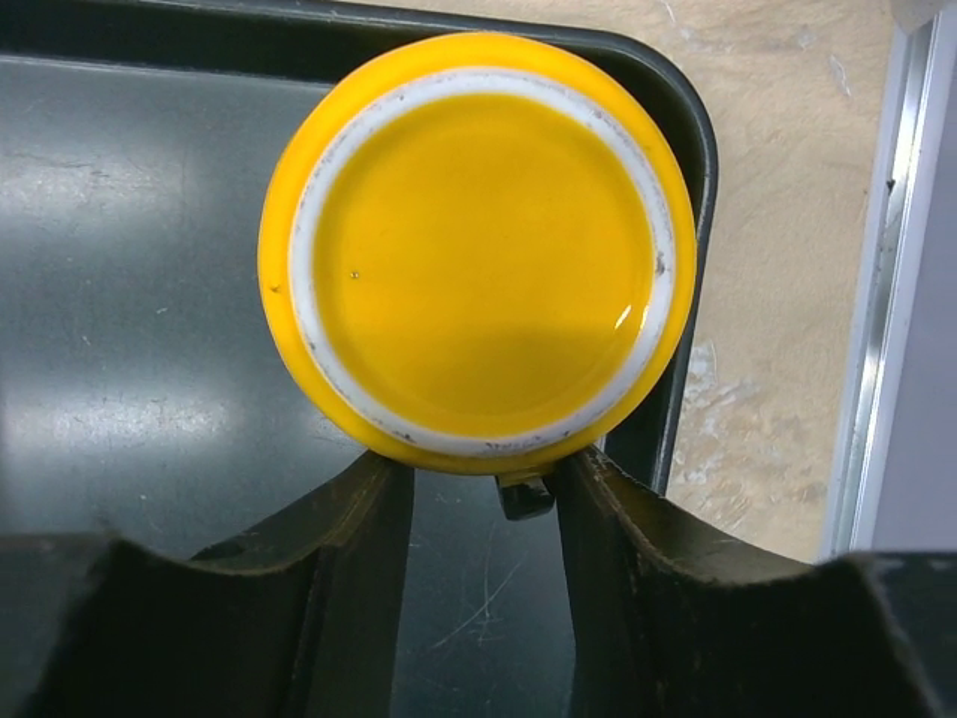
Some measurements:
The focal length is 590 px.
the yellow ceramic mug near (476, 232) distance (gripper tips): 6.1 centimetres
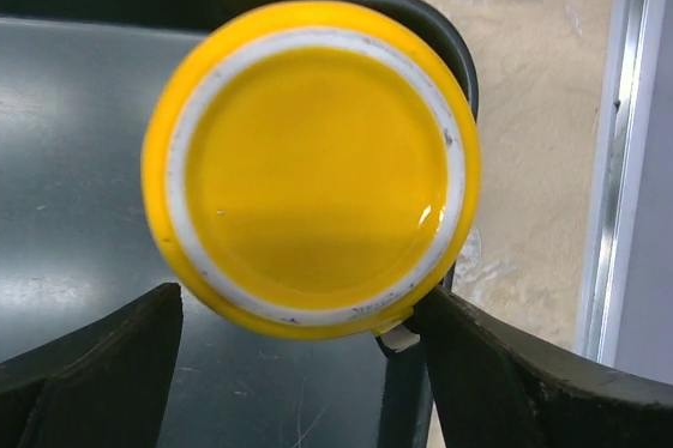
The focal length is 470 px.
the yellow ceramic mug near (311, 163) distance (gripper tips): 5.3 centimetres
